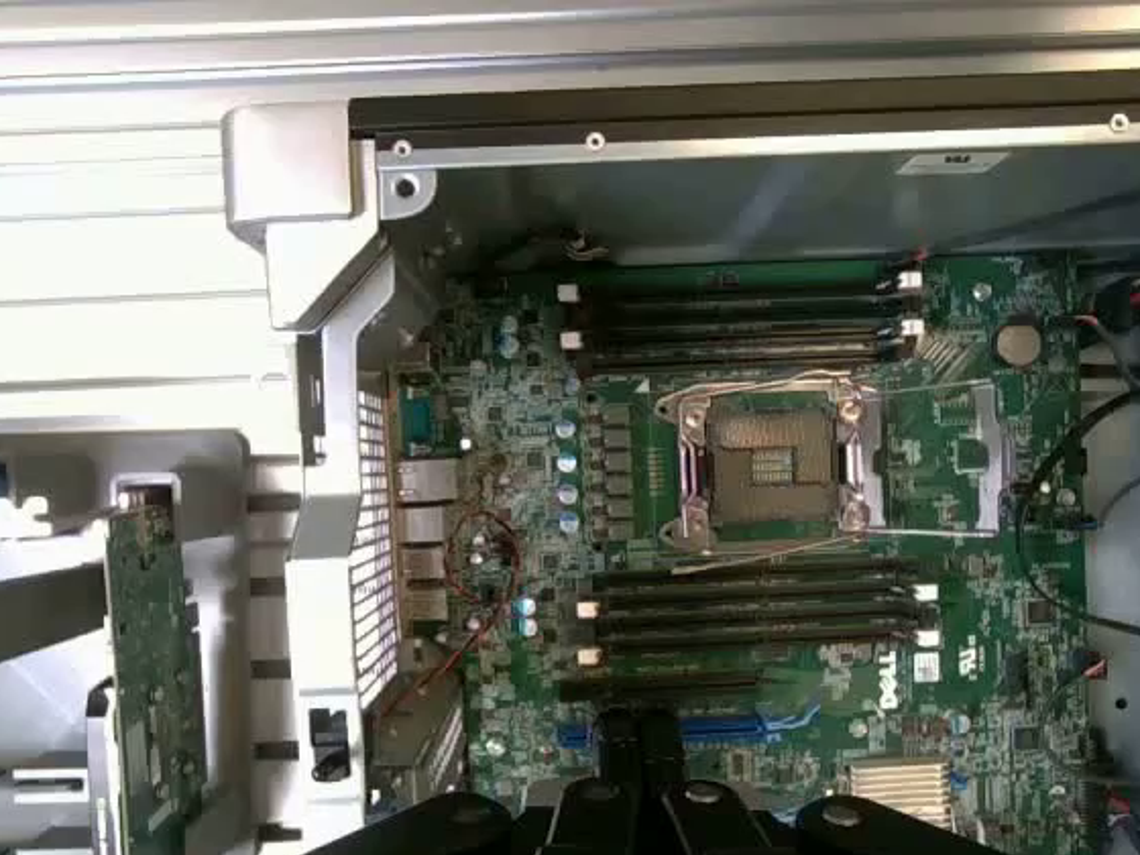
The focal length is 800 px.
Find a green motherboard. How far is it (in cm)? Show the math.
Pixel: (564, 448)
Opposite edges: (417, 583), (1082, 564)
Span in the image = sqrt((1082 - 417)^2 + (583 - 564)^2) = 665 px
Real span ≈ 29.9 cm
Depth = focal length * real span / span in the image = 800 * 29.9 / 665 = 36.0 cm
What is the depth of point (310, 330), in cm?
22.1
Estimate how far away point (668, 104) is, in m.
0.208
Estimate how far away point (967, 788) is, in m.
0.363
